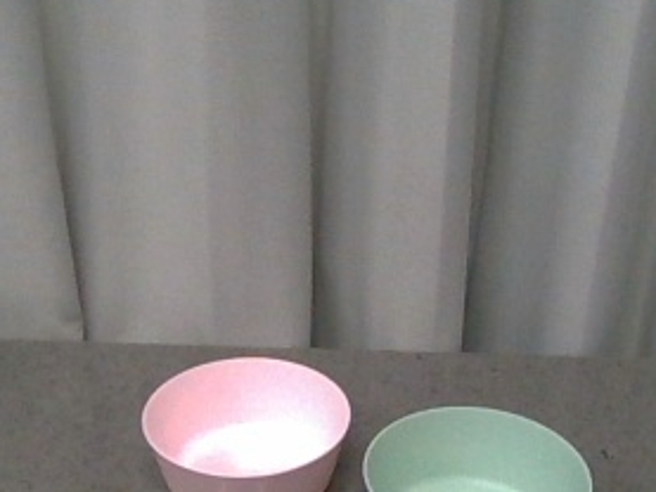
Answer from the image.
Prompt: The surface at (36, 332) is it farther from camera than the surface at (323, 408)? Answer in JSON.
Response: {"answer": true}

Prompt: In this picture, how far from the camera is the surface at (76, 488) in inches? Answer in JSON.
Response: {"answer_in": 21.4}

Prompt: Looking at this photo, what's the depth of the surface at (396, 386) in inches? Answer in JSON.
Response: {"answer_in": 25.7}

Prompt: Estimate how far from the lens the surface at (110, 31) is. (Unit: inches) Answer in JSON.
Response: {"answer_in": 24.1}

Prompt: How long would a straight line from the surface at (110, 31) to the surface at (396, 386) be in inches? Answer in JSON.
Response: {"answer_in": 11.8}

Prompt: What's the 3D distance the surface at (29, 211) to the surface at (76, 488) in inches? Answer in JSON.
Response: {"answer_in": 8.2}

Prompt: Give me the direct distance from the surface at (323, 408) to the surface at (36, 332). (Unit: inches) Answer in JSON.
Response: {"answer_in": 10.2}

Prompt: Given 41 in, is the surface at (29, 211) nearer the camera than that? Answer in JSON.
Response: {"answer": true}

